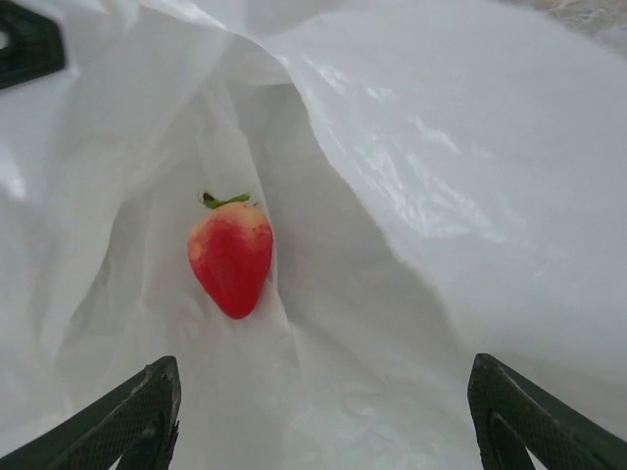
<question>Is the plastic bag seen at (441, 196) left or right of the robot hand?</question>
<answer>right</answer>
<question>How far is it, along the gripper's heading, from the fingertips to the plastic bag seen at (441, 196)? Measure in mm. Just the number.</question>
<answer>175</answer>
